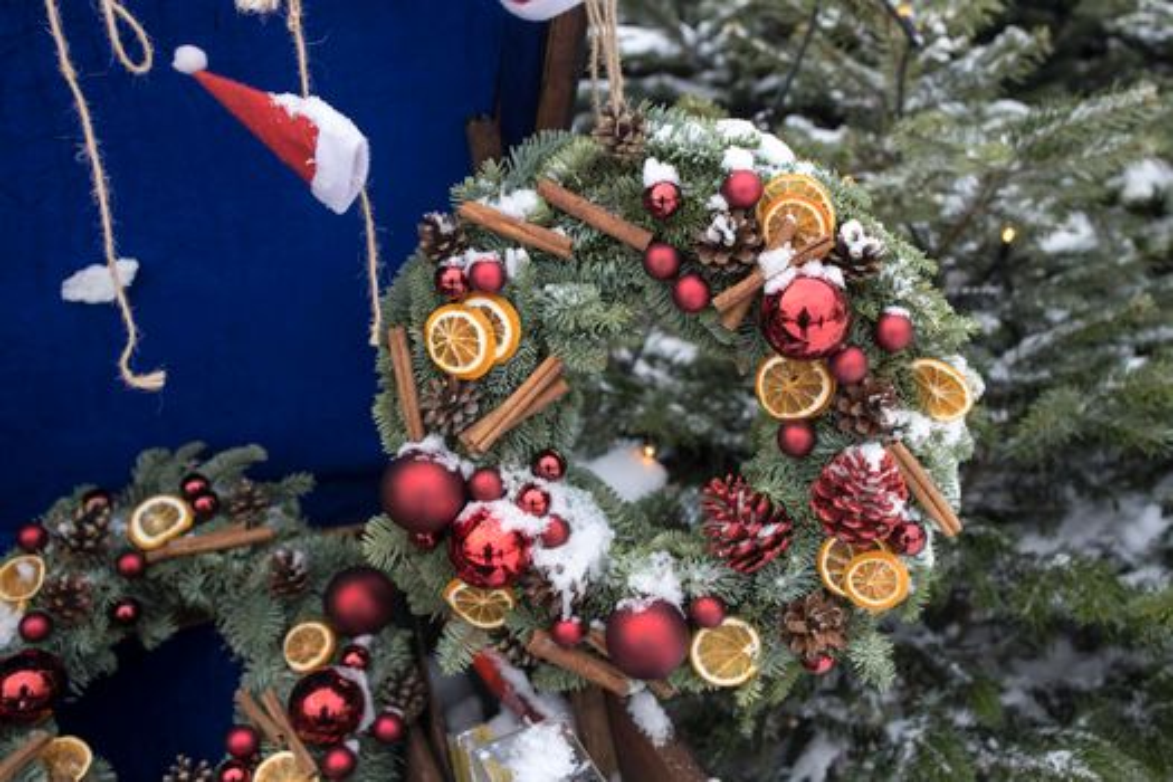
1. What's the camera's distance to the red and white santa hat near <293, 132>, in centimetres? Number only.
81.3
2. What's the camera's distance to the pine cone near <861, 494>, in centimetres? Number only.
86.6
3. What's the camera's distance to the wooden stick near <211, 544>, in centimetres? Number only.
111.9
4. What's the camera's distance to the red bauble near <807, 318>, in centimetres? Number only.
84.8
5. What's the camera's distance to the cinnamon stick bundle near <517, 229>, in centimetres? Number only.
90.5
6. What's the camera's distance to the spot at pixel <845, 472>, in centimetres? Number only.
87.6
